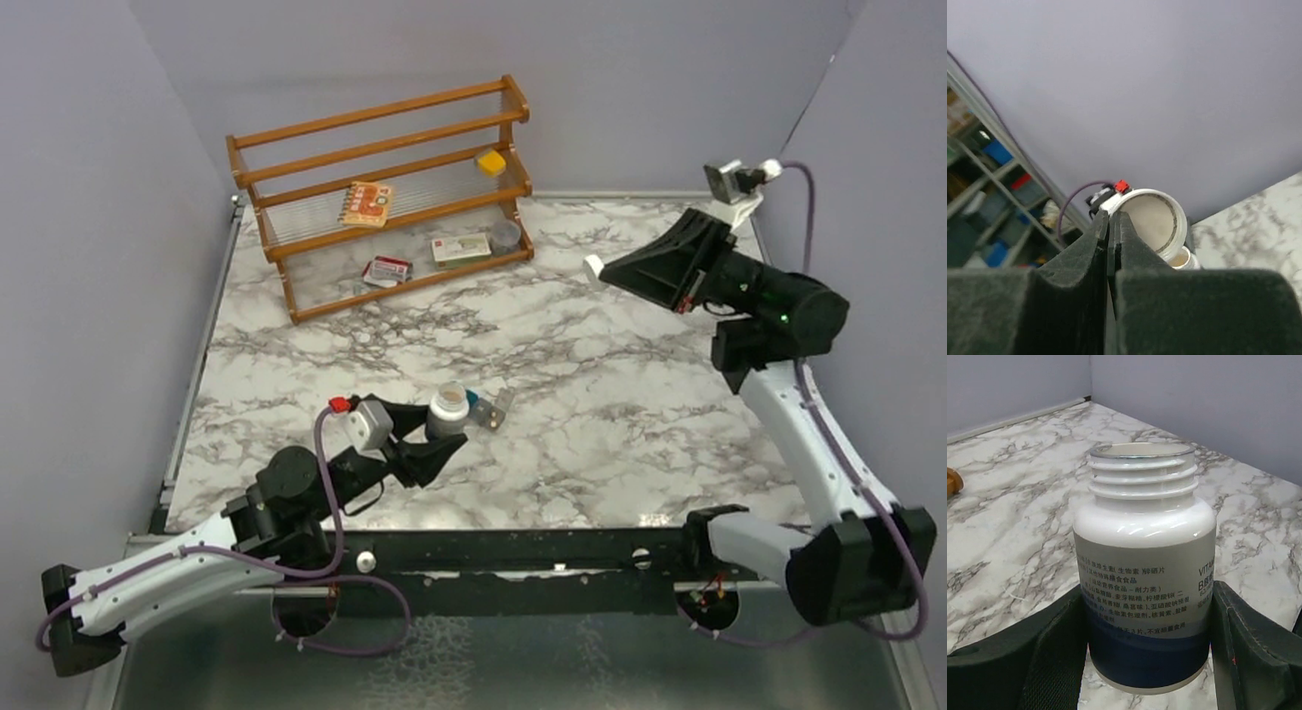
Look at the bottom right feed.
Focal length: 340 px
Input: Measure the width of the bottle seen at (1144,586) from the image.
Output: About 4.7cm
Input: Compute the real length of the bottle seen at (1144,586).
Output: About 8.9cm
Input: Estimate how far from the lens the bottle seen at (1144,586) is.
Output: About 10.5cm
